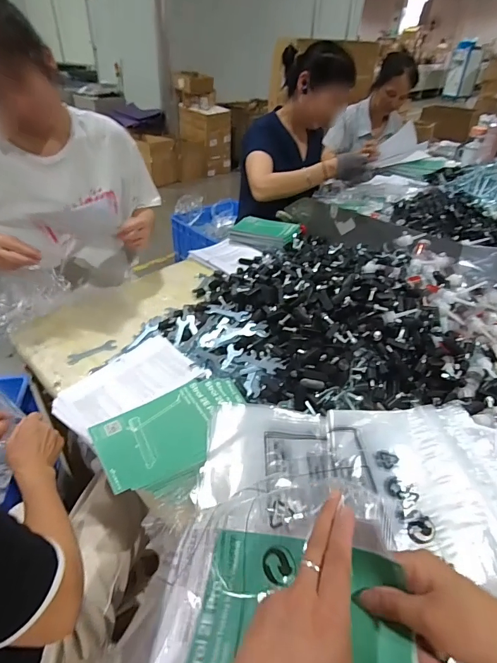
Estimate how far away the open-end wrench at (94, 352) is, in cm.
77.0
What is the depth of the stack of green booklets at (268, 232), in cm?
114.3
